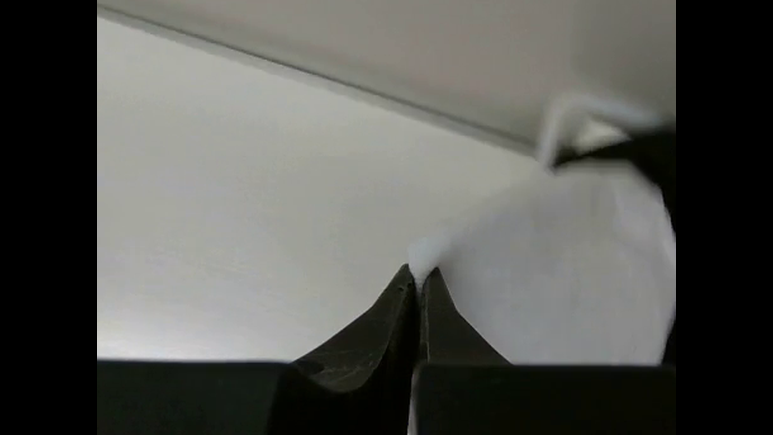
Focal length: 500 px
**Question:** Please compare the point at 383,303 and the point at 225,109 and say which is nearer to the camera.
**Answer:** Going with the point at 383,303.

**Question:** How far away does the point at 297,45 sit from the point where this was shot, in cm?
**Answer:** It's roughly 65.3cm from the lens.

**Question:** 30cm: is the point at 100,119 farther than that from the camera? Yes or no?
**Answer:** yes

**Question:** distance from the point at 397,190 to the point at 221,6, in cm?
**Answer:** I'd say 31.9cm.

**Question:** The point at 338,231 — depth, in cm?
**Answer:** Its depth is about 59.8cm.

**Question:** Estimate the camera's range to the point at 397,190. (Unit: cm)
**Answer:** 62.7cm.

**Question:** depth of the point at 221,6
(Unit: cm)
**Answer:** Depth: 64.1cm.

